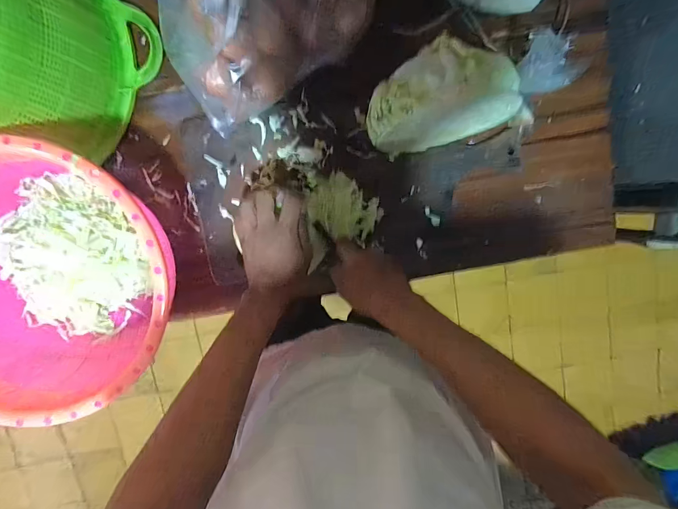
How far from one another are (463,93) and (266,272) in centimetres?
30.0

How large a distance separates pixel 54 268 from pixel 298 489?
0.44 m

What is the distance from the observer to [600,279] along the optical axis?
4.362 ft

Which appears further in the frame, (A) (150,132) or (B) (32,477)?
(B) (32,477)

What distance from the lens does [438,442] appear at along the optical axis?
0.998 feet

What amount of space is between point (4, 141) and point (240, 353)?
0.33 m

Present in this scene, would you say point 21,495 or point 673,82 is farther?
point 21,495

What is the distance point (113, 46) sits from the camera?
1.536ft

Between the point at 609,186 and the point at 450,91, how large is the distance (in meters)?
0.35

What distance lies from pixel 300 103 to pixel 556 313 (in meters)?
1.18

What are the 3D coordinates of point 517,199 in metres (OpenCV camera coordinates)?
(0.278, -0.086, 0.546)

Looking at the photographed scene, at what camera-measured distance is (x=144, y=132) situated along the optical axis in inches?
19.81

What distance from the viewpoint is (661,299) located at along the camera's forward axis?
1241 mm

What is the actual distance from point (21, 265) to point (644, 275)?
168.7cm

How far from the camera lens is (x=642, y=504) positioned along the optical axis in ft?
0.77

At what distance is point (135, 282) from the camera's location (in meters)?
0.53

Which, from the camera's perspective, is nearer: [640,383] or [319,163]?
[319,163]

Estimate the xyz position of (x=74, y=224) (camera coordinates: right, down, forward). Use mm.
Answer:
(-342, -39, 453)

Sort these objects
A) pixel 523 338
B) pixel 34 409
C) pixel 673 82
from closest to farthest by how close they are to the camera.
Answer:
1. pixel 34 409
2. pixel 673 82
3. pixel 523 338

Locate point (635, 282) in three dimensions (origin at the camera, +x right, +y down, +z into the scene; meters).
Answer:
(1.058, 0.098, 1.249)

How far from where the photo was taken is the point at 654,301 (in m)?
1.23

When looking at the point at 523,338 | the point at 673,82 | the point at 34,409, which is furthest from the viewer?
the point at 523,338

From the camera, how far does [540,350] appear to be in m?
1.28
